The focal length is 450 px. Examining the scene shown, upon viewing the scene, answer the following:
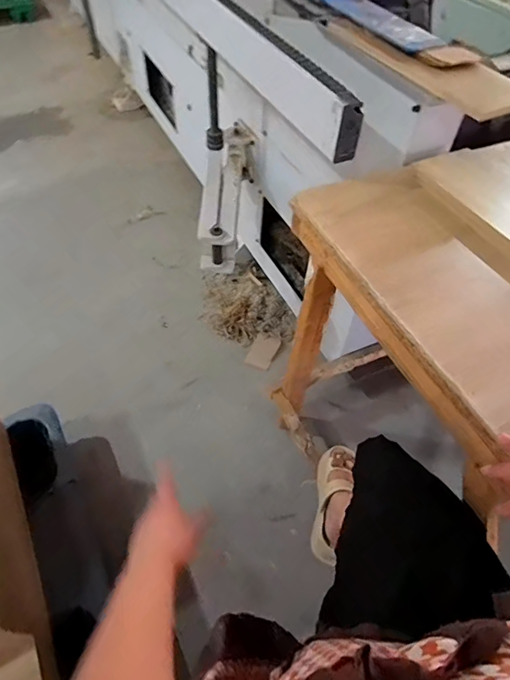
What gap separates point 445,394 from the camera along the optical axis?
50.0cm

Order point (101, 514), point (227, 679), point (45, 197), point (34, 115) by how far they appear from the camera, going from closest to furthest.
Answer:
point (227, 679) < point (101, 514) < point (45, 197) < point (34, 115)

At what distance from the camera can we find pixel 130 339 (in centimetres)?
151.4

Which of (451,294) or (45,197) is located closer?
(451,294)

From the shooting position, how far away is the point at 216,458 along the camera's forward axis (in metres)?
1.189

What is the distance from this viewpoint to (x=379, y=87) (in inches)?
29.47

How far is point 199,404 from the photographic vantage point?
1.299 metres

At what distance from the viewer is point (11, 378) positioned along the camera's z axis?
1.511 meters

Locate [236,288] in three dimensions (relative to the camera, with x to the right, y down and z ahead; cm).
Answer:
(-6.9, -18.8, 163.0)

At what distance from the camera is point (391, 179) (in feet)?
2.391

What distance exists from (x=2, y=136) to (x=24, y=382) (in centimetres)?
142.9

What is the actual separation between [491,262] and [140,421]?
93.7 cm

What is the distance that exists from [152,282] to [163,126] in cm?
84.6

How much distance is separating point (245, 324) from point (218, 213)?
0.513 metres

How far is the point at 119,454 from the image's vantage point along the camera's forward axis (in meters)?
1.192

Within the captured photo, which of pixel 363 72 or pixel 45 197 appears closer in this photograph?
pixel 363 72

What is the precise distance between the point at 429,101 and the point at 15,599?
1031mm

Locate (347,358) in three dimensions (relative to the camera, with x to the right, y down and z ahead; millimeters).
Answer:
(251, 50, 1213)

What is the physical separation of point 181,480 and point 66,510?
26.9cm

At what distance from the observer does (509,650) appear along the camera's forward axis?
0.849 ft

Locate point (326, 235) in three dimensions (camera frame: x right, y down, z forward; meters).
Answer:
(0.102, -0.149, 0.636)

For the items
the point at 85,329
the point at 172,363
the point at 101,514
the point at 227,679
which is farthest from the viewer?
the point at 85,329

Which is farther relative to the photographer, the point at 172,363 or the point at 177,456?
the point at 172,363
